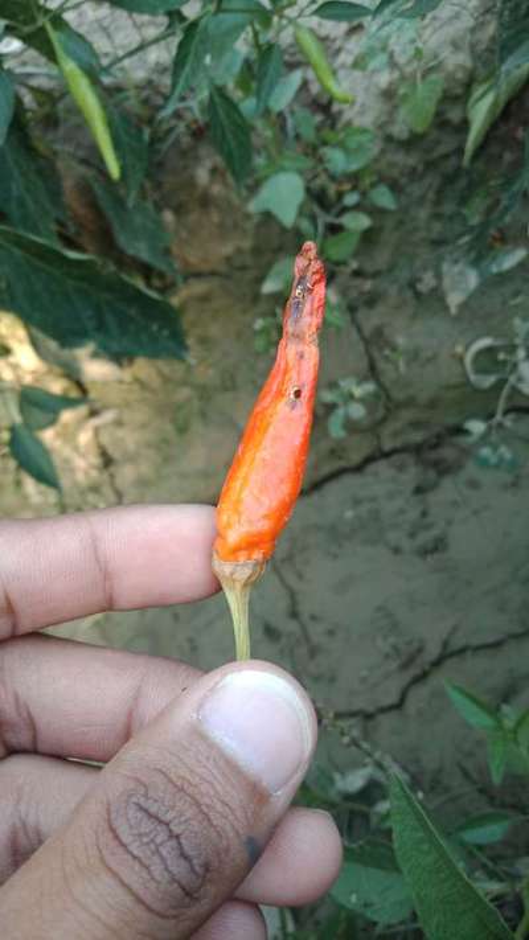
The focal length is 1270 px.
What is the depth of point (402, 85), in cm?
21.8
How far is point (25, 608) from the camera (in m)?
0.189
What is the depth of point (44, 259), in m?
0.192
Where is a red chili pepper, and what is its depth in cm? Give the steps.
Pixel: (273, 448)
Edges: (237, 655), (312, 242)
Size in pixels = √((312 − 237)² + (655 − 242)²) = 420 px
Actual size ≈ 5.1 cm
Distance from the camera = focal length × actual size / size in pixels = 1270 × 5.1 / 420 = 15.4 cm
